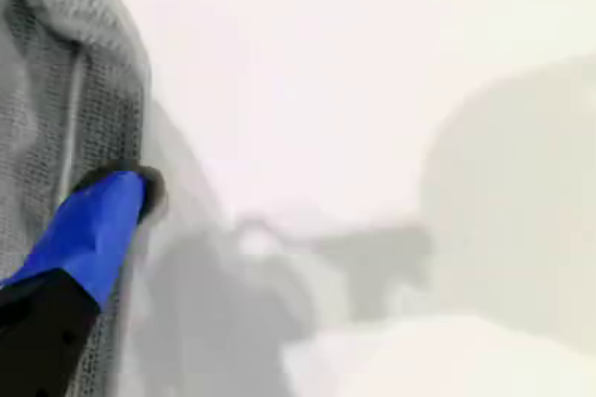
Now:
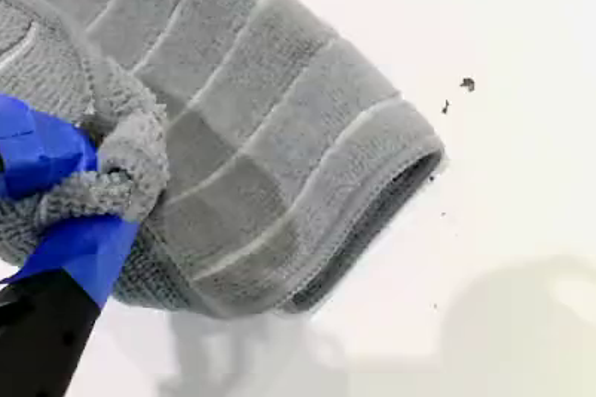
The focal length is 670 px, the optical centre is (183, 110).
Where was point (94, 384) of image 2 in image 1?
out of view
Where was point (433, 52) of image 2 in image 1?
out of view
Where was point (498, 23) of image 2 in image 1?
out of view
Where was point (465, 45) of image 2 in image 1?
out of view
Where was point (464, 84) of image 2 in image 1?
out of view
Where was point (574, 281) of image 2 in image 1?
out of view
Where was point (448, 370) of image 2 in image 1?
out of view
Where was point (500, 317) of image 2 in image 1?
out of view
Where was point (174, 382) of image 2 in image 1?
out of view
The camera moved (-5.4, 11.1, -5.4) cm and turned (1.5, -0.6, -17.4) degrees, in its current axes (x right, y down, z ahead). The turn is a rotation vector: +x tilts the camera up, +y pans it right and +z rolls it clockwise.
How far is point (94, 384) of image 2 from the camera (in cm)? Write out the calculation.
In image 1: out of view, so can't triangulate
Depth by eye ≈ 24.5 cm
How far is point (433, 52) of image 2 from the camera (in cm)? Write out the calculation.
In image 1: out of view, so can't triangulate
Depth by eye ≈ 18.9 cm
